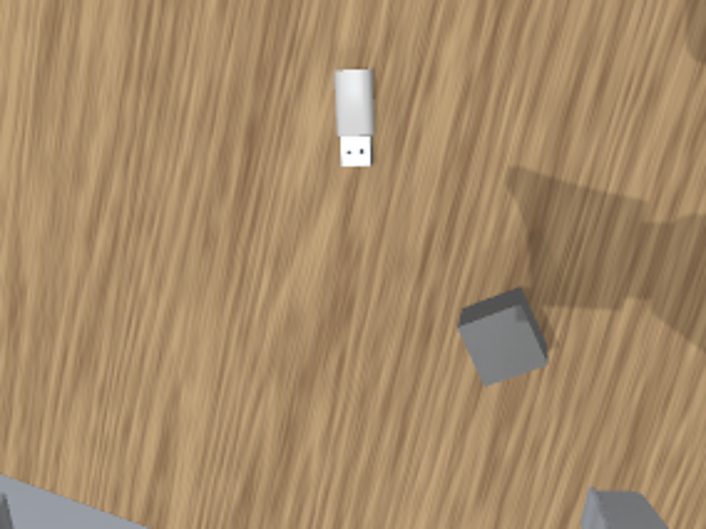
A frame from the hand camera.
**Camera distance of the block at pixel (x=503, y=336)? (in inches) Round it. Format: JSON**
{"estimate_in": 12}

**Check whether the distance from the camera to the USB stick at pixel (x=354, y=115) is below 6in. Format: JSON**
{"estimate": false}

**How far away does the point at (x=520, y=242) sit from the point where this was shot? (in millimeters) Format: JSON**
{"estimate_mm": 323}

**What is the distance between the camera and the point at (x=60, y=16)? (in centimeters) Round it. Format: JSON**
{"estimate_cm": 34}

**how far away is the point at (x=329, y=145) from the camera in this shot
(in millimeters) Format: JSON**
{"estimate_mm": 329}

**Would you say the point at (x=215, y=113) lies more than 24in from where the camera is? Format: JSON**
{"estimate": false}

